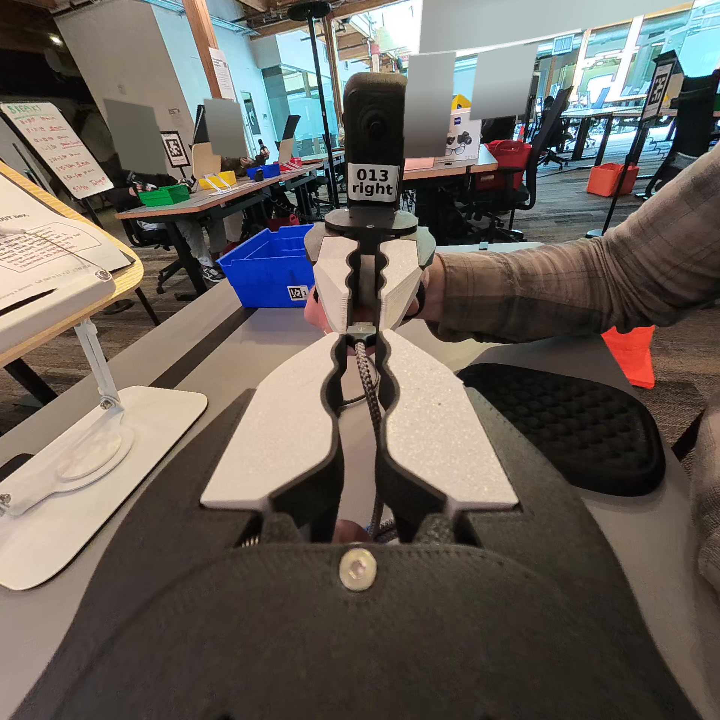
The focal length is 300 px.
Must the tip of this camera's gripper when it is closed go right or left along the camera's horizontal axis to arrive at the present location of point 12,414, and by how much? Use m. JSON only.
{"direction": "left", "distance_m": 1.895}

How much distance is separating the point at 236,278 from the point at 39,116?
1.410 meters

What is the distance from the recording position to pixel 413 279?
0.576 ft

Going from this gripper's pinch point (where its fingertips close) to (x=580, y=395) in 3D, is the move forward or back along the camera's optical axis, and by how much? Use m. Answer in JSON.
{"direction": "forward", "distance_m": 0.165}

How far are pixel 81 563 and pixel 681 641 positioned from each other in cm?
43.4

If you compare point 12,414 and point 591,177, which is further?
point 591,177

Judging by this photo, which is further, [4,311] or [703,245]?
[703,245]

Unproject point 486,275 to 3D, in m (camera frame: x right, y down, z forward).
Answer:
(0.132, -0.088, 0.315)

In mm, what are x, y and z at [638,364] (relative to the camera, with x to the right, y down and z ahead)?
(1179, 20, 1281)

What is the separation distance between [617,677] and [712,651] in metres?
0.250

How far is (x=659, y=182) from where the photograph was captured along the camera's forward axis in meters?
2.217

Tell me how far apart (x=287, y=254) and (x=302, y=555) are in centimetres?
75.0

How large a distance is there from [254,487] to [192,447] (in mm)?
21

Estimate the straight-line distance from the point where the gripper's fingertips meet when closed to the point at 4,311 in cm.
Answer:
29.9

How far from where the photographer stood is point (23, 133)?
3.620 ft

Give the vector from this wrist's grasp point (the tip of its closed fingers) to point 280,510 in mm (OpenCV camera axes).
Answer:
(-17, 42, -79)

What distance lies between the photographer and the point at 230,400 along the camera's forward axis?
399 mm

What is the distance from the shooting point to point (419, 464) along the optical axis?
7.0 cm

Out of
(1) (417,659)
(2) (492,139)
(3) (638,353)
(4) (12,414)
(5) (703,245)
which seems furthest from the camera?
(2) (492,139)

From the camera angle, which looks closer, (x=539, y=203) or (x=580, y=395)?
(x=580, y=395)

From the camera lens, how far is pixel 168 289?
2.901 m

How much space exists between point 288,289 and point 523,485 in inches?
21.57

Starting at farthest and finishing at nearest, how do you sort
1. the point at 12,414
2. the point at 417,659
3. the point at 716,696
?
1. the point at 12,414
2. the point at 716,696
3. the point at 417,659

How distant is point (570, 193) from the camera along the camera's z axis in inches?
151.50

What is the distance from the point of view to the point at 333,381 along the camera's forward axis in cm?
10.0

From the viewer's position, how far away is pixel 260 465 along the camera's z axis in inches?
2.75

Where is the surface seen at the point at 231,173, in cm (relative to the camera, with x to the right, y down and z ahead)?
(-120.0, -175.1, 283.0)
